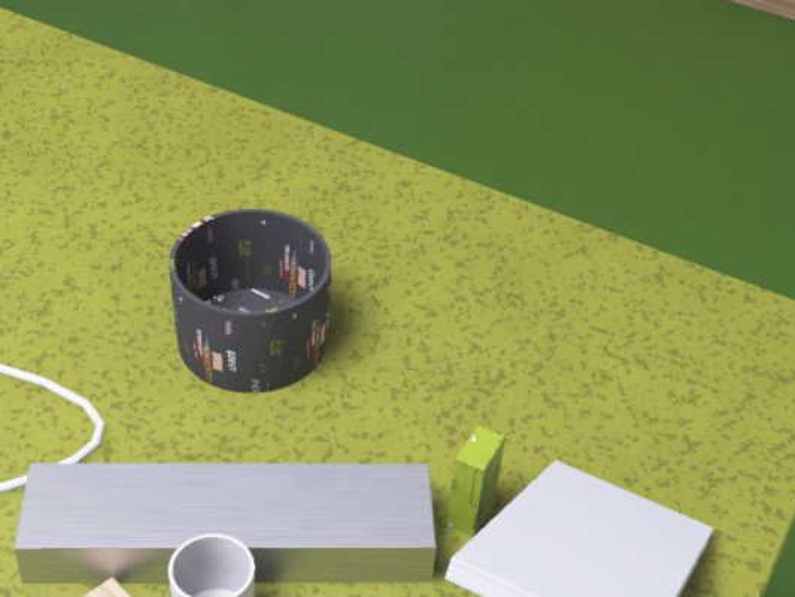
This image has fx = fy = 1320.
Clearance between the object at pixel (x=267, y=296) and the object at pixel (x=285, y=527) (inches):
4
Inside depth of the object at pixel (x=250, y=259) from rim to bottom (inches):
3
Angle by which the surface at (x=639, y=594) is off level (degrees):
29
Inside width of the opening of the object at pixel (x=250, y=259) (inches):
4
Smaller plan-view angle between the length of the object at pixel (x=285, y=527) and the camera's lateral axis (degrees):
3
